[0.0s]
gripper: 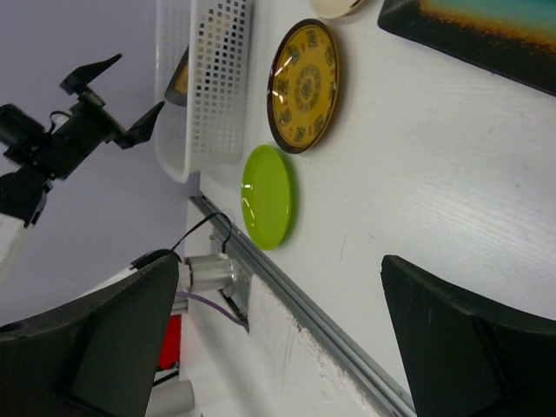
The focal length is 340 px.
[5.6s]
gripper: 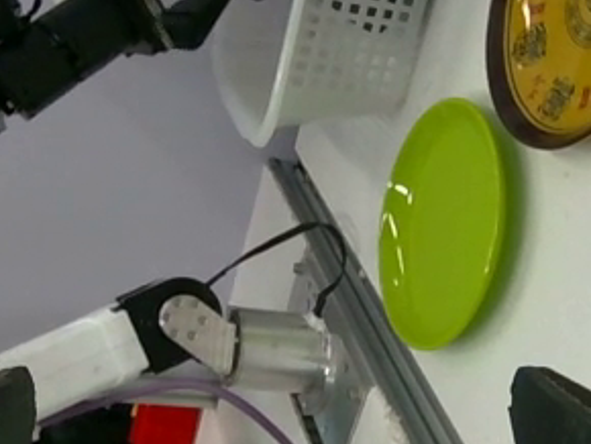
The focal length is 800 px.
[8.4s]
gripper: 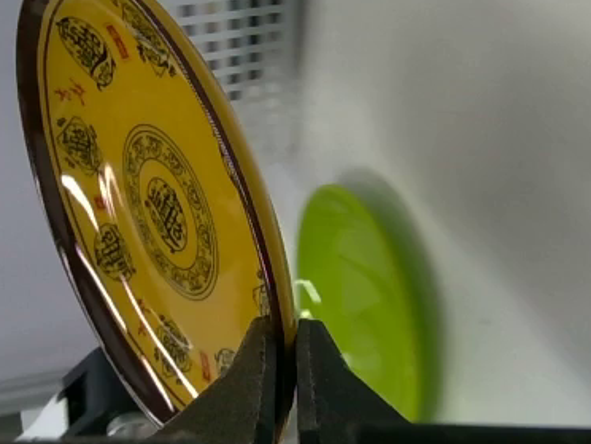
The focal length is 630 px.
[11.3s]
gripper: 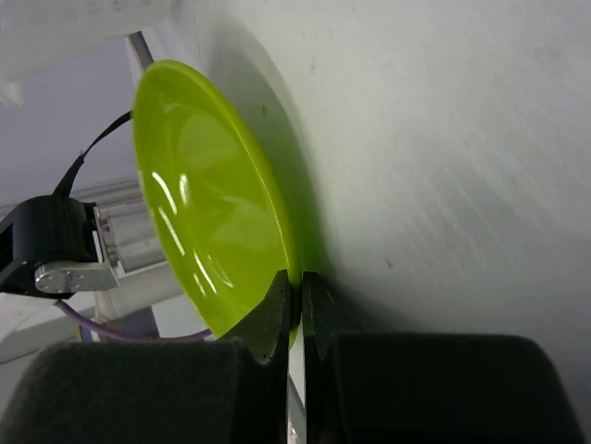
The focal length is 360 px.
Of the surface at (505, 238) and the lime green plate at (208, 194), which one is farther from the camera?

The lime green plate at (208, 194) is the farther one.

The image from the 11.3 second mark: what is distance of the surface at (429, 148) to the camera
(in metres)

Estimated at 0.077 metres.

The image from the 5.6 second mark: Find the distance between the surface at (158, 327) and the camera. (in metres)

That's 0.588 metres.

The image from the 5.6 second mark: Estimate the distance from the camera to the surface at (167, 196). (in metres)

The surface at (167, 196) sits about 0.902 metres away.

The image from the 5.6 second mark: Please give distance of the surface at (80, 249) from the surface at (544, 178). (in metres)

Best guess: 0.622 metres.

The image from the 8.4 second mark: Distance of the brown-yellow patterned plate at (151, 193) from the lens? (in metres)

It's roughly 0.193 metres from the lens.

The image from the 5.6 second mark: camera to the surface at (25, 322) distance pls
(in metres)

The depth is 0.925 metres.

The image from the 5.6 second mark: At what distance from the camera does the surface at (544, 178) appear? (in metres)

Depth: 0.406 metres.

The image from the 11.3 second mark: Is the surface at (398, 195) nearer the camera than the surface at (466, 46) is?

No.

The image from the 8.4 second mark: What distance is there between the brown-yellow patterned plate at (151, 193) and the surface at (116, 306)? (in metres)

Roughly 0.057 metres in a straight line.

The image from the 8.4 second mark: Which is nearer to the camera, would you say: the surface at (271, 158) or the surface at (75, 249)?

The surface at (75, 249) is closest.

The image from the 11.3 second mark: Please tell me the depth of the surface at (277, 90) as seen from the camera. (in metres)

The surface at (277, 90) sits about 0.133 metres away.

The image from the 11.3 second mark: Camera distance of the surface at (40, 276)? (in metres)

I'd estimate 0.293 metres.

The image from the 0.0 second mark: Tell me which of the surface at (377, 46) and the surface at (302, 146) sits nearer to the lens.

Closer: the surface at (377, 46)

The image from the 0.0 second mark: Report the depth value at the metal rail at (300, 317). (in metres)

Somewhere near 0.442 metres.

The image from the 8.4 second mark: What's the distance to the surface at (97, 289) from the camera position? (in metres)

0.231 metres or so.

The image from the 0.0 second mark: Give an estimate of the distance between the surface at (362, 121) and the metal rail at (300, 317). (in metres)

About 0.257 metres apart.

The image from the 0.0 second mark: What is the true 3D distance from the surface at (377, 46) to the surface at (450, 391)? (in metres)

0.303 metres or so.

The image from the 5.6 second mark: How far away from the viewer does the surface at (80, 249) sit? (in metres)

0.904 metres from the camera.

